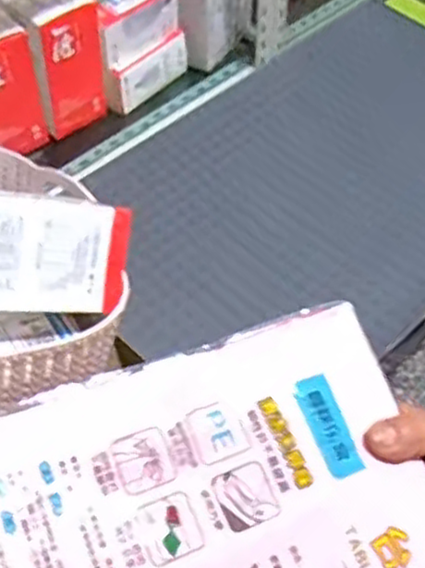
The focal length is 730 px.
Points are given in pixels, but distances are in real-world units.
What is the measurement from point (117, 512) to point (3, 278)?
0.582 ft

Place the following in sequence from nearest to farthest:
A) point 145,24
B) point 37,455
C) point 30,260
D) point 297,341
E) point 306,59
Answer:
1. point 37,455
2. point 297,341
3. point 30,260
4. point 145,24
5. point 306,59

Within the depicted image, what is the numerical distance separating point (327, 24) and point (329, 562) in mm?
934

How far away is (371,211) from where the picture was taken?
1.234 m

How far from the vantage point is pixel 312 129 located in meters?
1.207

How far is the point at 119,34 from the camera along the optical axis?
2.840 feet

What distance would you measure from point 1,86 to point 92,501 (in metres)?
0.588

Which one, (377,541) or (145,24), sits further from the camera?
(145,24)

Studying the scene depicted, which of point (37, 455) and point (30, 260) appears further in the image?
point (30, 260)

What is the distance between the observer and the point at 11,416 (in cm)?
34.8

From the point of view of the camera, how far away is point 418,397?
3.967 ft

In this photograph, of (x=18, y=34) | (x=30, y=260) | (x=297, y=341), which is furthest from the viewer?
(x=18, y=34)

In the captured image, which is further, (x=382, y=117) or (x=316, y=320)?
(x=382, y=117)

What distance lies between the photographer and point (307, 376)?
1.278ft

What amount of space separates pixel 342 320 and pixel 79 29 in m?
0.552

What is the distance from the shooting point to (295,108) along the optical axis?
47.11 inches

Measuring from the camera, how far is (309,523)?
13.86 inches

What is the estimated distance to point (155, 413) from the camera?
361 mm

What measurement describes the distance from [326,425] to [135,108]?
645mm

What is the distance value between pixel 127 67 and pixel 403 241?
58.5cm

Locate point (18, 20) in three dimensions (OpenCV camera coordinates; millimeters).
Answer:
(-209, -283, 780)

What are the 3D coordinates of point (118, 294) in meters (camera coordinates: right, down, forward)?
(-0.064, 0.007, 0.493)

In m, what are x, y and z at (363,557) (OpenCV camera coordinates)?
(0.073, 0.132, 0.353)
